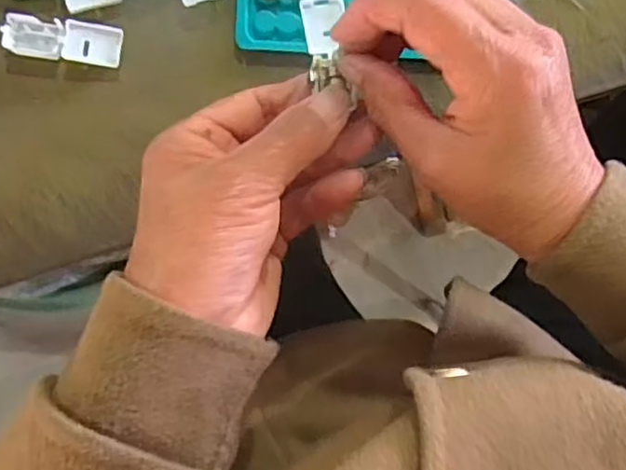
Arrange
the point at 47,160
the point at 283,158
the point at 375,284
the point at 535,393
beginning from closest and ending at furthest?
the point at 535,393
the point at 283,158
the point at 47,160
the point at 375,284

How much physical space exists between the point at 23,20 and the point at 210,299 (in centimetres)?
18.9

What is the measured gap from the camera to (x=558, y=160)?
0.796 ft

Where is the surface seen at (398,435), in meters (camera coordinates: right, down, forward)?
(0.028, 0.066, 0.216)

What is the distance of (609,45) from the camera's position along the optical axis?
13.50 inches

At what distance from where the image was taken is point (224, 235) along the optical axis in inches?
9.55

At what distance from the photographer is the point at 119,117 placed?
1.108 feet

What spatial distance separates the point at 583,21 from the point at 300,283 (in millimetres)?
330

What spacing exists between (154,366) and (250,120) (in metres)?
0.110

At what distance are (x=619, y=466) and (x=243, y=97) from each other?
20.0 cm

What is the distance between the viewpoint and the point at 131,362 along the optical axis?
9.15 inches

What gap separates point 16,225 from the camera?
33.4 centimetres

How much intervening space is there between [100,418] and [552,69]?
0.199 meters

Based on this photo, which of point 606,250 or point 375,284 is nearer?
point 606,250

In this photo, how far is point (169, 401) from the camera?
9.45 inches

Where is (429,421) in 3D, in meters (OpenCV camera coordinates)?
(0.038, 0.060, 0.212)

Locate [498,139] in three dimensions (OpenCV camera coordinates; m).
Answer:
(0.068, -0.035, 0.238)

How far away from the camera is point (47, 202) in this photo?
0.335 metres

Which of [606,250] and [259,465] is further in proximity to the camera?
[259,465]

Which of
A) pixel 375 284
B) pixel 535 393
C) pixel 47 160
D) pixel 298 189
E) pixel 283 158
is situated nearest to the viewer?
pixel 535 393

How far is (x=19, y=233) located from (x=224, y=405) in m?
0.149

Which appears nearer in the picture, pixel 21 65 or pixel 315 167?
pixel 315 167

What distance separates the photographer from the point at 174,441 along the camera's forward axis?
0.804 feet
